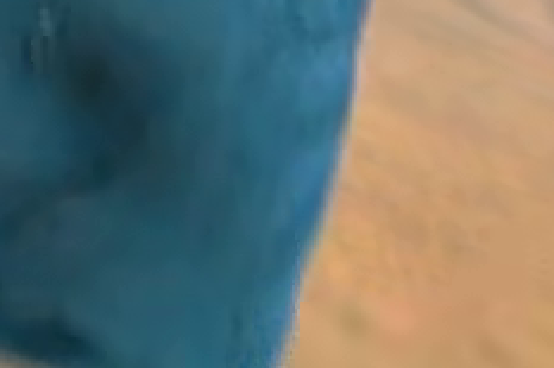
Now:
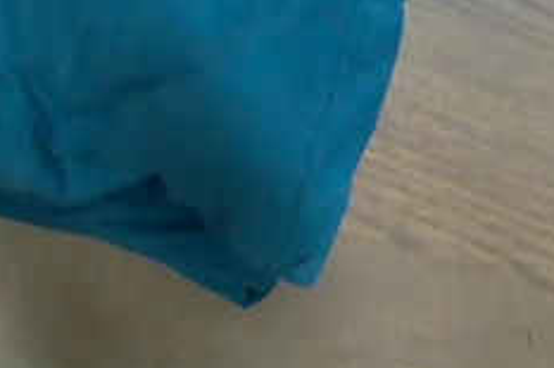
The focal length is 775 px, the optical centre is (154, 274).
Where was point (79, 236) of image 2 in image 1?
out of view
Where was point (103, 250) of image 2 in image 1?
[5, 366]
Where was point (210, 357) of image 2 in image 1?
out of view
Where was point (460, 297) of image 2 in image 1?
out of view
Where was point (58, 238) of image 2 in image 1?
out of view
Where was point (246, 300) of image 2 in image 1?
out of view
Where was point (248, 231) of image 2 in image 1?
out of view
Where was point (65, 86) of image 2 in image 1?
out of view
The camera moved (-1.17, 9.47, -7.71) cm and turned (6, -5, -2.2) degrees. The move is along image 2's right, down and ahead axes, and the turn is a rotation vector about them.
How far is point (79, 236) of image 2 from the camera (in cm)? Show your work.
Same point in image 1: out of view, so can't triangulate
Estimated depth ≈ 44.8 cm
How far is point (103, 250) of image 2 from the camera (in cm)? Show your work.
Same point in image 1: (5, 366)
Lens distortion: small
With the camera's turn undone = (5, 366) rotated by (-6, 5, 2.2) degrees = (67, 443)
Parallax in y = 443 − 250 = 193 px
Pixels from centre = 443 − 274 = 169 px
Depth = (focal length × move down − pixels from centre × move ahead) ÷ parallax = (775 × 9.47 − 169 × (-7.71)) ÷ 193 = (7339.25 − (-1302.99)) ÷ 193 = 8642.24 ÷ 193 = 44.8 cm
